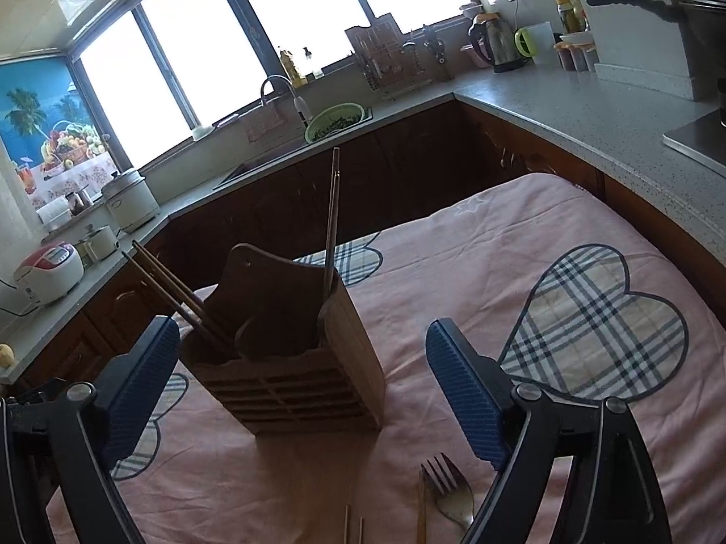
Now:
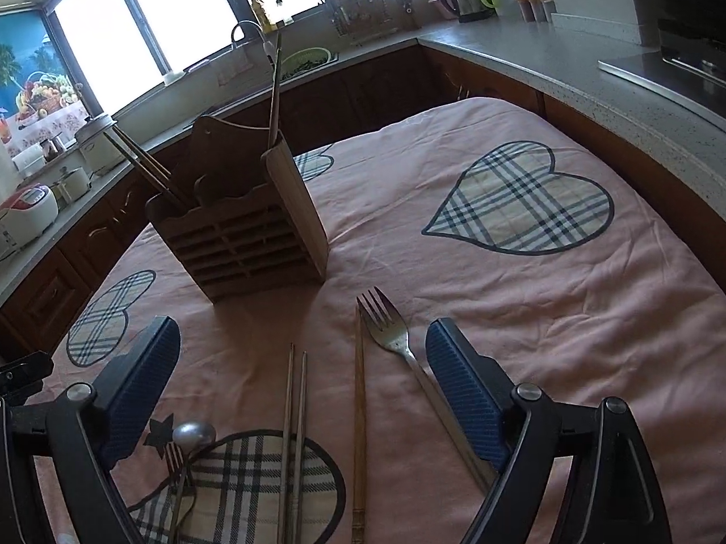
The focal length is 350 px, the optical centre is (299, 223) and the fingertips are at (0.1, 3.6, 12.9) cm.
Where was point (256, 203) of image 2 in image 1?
[309, 365]
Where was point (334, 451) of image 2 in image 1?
out of view
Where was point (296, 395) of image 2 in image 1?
out of view
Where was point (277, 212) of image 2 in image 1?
[333, 374]
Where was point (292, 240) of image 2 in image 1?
[348, 397]
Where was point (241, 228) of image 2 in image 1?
[291, 384]
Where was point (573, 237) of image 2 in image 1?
[648, 382]
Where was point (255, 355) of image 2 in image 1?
[305, 509]
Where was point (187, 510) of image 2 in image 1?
out of view
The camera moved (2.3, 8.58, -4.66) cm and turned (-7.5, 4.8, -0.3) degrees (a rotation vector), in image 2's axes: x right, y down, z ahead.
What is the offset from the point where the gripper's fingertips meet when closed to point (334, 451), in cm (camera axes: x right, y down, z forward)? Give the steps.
Match in image 1: out of view, so can't triangulate
Depth: about 18.1 cm
Right of the camera: about 2.2 cm
Down from the camera: about 14.0 cm
Offset = (right, down, depth) - fingertips = (2.2, 14.0, 18.1) - (0.1, 3.6, 12.9) = (2.1, 10.4, 5.2) cm
Between the fingers? no
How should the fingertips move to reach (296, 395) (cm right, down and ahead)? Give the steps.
Match in image 1: out of view, so can't triangulate
Depth: about 22.9 cm
Right of the camera: about -0.2 cm
Down from the camera: about 12.3 cm
Offset = (right, down, depth) - fingertips = (-0.2, 12.3, 22.9) - (0.1, 3.6, 12.9) = (-0.3, 8.7, 10.0) cm
Between the fingers? no
